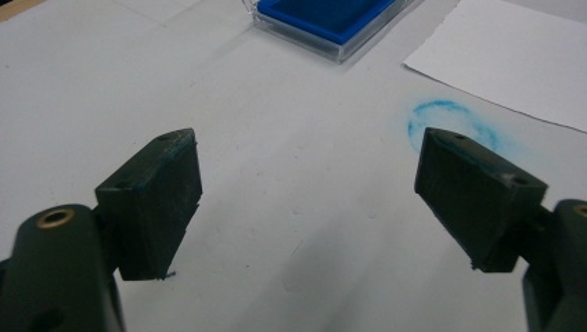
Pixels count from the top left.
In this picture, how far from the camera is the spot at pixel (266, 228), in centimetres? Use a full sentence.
The z-distance from the camera to the spot at pixel (266, 228) is 14.1 centimetres.
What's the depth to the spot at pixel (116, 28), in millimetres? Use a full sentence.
The spot at pixel (116, 28) is at a depth of 260 millimetres.
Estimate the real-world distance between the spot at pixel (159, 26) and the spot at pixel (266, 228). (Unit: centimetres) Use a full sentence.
Measured in 3D, the distance from the spot at pixel (159, 26) to the spot at pixel (266, 228) is 21.2 centimetres.
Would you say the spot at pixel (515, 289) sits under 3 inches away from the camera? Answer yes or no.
no
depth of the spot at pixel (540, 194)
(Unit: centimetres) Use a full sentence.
The z-distance from the camera to the spot at pixel (540, 194) is 6.9 centimetres.
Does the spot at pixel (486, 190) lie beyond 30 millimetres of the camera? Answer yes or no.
yes
